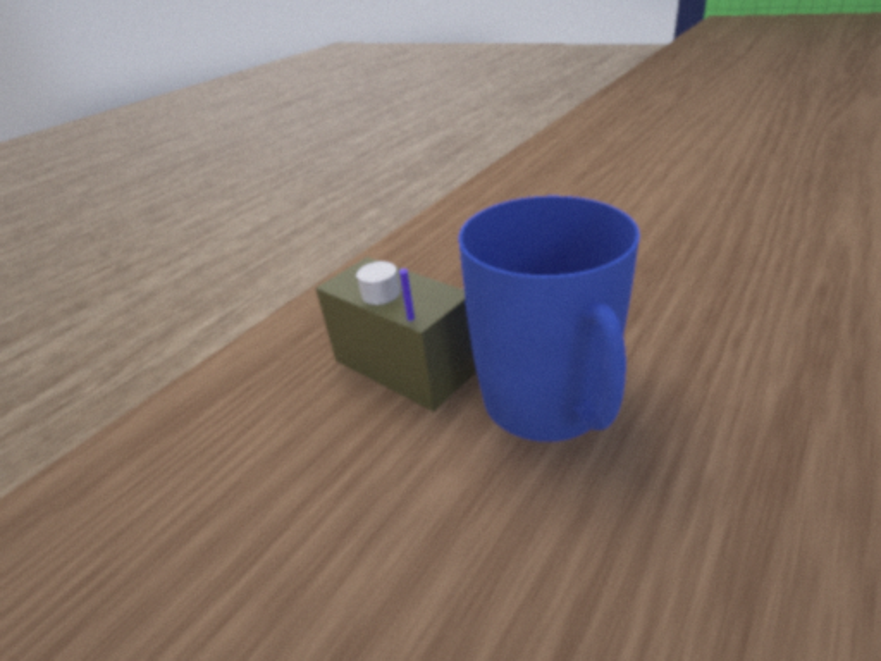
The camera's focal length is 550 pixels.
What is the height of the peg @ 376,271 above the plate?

1.7 centimeters

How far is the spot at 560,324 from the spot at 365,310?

13.6 centimeters

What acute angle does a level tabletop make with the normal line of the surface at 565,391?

4°

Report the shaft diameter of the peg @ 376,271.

2.6 centimeters

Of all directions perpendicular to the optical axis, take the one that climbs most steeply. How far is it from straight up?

36°

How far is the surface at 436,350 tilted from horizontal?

90°

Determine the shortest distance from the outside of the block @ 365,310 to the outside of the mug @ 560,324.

0.7 centimeters

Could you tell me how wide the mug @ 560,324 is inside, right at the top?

9.2 centimeters

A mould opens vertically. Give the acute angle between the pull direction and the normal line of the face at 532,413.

84°

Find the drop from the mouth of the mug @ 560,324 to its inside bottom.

11.4 centimeters

